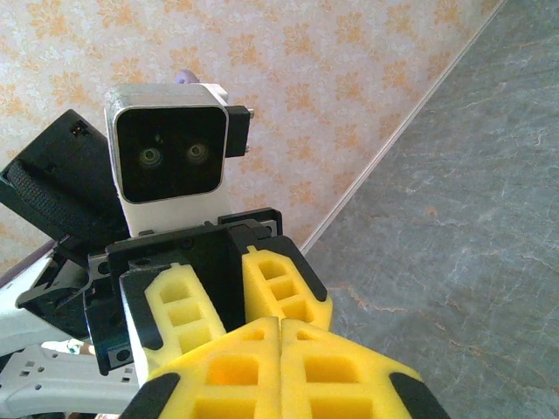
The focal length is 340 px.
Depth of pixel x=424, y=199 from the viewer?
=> 457mm.
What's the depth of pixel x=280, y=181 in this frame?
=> About 670mm.
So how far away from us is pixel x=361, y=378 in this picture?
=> It's 65mm away.
